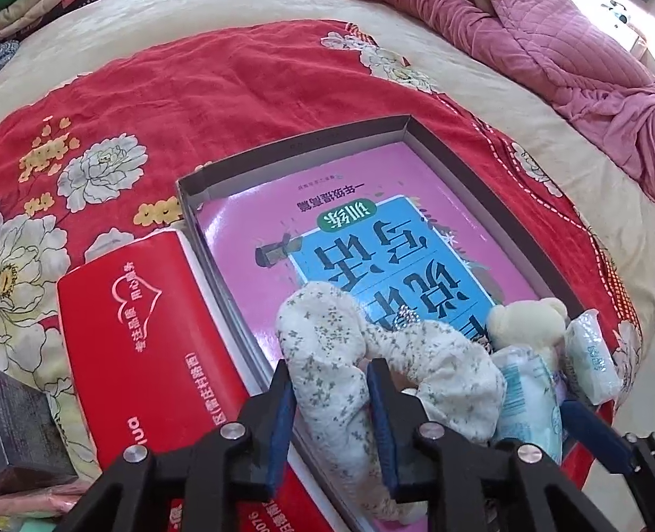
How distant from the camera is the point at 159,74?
13.64 inches

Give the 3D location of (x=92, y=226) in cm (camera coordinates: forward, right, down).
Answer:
(22.6, -20.2, -3.7)

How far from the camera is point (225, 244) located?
22.3cm

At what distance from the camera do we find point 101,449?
0.273 ft

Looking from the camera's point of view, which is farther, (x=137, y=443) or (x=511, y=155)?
(x=511, y=155)

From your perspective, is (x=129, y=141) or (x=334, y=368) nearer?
(x=334, y=368)

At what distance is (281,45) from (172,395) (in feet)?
1.54

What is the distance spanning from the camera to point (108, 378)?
97 millimetres

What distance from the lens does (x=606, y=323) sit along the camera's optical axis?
0.22 metres

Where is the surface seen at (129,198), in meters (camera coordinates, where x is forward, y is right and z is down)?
(0.244, -0.173, -0.061)

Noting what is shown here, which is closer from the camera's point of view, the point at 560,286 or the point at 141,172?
the point at 560,286

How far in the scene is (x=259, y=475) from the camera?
6.4cm

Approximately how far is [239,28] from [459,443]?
61.5 cm

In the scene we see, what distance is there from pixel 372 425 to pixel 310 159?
0.22 metres

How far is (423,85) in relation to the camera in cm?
39.2

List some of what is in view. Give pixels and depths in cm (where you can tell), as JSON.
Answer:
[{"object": "white floral scrunchie", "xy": [328, 333], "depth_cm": 11.6}, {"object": "red floral blanket", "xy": [179, 84], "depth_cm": 33.8}, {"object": "pink quilt", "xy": [525, 20]}, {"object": "red tissue pack", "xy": [142, 339], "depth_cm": 10.8}, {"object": "shallow grey box", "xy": [296, 147], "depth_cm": 25.7}, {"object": "dark small box", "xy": [4, 429]}]

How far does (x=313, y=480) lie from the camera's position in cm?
10.1

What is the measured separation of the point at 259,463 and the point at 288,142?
0.24m
